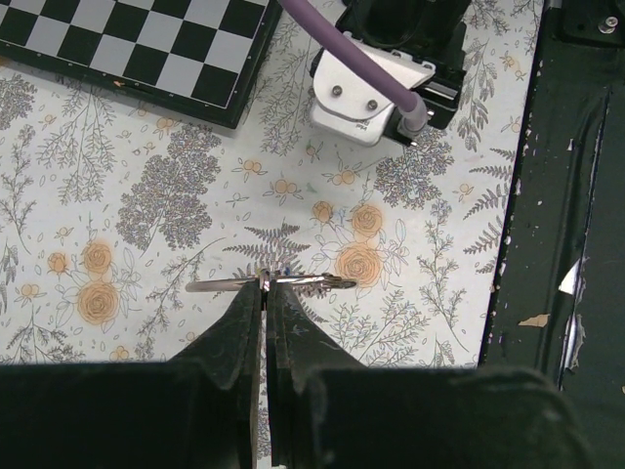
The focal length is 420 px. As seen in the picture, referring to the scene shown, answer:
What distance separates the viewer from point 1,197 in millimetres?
382

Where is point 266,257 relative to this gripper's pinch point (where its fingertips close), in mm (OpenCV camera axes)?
(-27, 0, 224)

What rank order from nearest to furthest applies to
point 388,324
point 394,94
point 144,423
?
point 144,423 < point 394,94 < point 388,324

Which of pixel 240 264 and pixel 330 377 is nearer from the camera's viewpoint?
pixel 330 377

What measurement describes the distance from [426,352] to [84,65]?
0.406 metres

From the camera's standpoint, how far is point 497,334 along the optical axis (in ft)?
1.183

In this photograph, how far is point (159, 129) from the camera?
1.287 ft

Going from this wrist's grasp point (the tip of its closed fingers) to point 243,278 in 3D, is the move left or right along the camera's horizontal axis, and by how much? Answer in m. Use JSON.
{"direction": "left", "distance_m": 0.045}

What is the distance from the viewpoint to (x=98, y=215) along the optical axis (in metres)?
0.379

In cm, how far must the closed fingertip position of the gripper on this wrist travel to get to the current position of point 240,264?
22.9

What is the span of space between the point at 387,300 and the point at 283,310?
26.7cm

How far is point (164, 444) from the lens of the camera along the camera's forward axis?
0.030 metres

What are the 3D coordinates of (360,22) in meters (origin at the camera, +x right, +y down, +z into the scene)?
(0.030, -0.131, 0.265)

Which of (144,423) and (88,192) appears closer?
(144,423)

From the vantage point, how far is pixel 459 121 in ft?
1.286

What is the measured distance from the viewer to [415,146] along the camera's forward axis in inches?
15.26

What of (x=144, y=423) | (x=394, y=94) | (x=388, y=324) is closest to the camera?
(x=144, y=423)

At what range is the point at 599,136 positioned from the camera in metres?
0.387

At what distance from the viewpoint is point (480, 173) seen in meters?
0.384

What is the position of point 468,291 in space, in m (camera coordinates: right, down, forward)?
(0.131, 0.049, 0.367)

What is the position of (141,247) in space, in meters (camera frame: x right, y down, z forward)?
(-0.158, 0.012, 0.374)

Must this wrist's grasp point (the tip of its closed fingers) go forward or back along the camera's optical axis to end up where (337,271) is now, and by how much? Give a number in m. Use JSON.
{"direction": "forward", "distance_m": 0.222}

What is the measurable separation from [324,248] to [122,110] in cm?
23.8

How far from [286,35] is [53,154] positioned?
0.839ft

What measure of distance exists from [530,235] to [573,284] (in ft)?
0.170

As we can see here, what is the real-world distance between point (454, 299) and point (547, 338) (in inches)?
3.12

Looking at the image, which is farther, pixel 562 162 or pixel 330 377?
pixel 562 162
